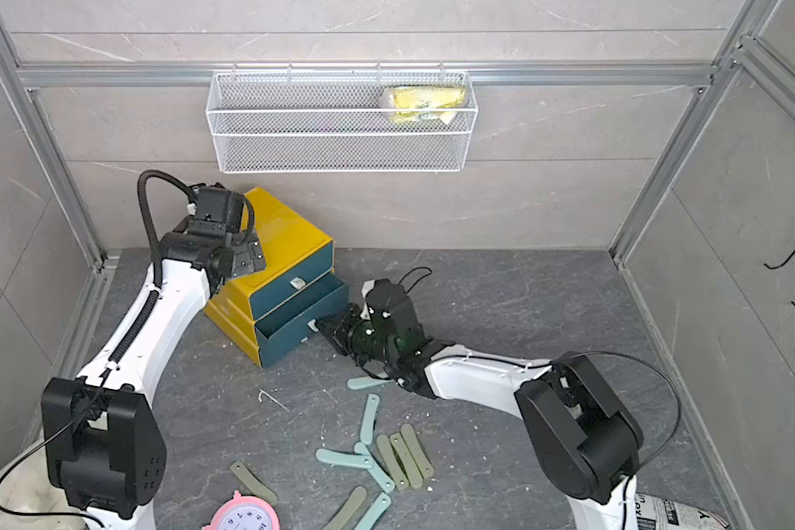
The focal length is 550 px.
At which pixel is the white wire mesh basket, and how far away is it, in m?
(381, 121), 0.912 m
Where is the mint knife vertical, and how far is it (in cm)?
(368, 423), 96.0 cm
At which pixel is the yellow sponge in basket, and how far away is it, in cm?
(409, 104), 86.5 cm
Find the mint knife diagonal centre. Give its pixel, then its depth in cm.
(381, 479), 89.7 cm
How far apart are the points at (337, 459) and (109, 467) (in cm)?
47.8
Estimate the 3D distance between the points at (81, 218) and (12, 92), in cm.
29.3
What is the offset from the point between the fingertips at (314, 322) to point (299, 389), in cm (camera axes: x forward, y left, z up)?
4.5, 2.9, -12.5
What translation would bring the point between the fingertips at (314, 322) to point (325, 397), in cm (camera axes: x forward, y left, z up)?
3.7, -1.8, -13.9
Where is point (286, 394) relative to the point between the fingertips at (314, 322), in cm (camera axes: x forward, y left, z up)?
3.8, 5.2, -13.4
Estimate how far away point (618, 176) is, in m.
1.118
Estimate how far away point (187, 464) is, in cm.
92.4
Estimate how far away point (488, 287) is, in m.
1.175
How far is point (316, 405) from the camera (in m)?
0.991
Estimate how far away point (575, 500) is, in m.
0.565
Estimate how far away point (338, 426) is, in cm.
96.4
